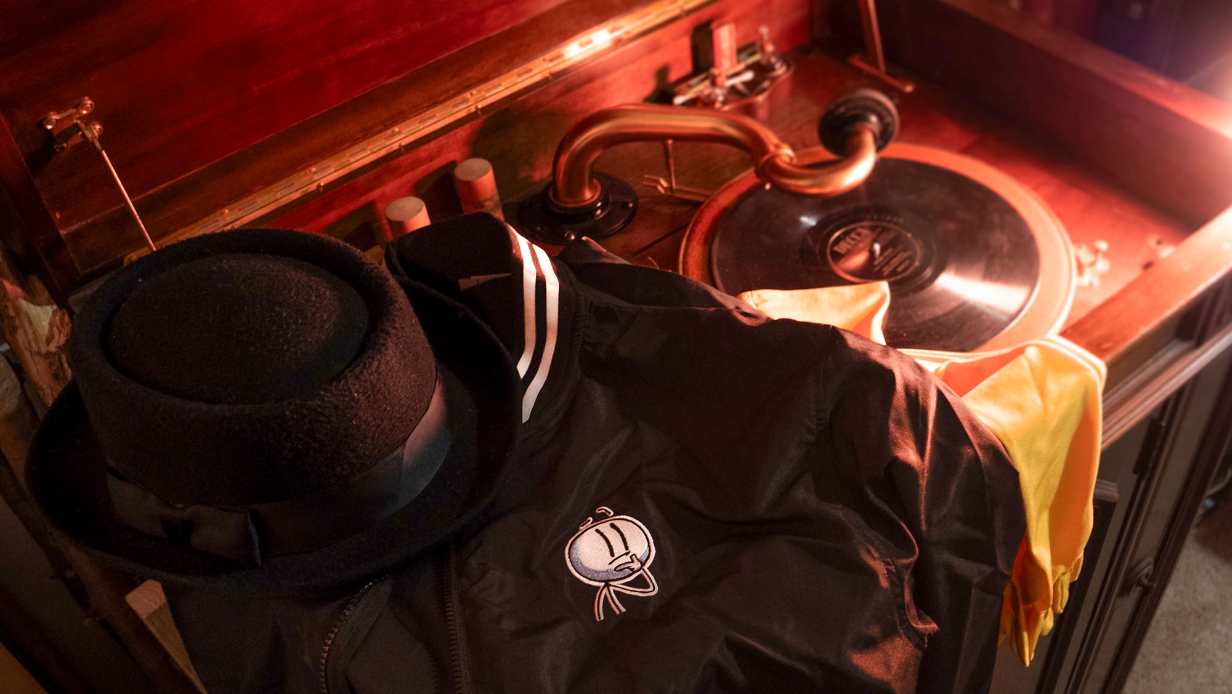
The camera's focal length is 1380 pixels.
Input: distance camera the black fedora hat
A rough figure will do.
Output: 71 cm
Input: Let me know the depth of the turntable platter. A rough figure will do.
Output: 110 cm
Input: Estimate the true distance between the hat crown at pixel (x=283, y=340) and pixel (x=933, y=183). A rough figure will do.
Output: 62 cm
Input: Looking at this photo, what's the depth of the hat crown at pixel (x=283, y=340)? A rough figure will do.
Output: 73 cm
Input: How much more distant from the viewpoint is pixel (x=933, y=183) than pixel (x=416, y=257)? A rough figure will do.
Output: 24 cm
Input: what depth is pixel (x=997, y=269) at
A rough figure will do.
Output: 107 cm
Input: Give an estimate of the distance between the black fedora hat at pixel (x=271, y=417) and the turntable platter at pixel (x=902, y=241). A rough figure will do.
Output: 58 cm
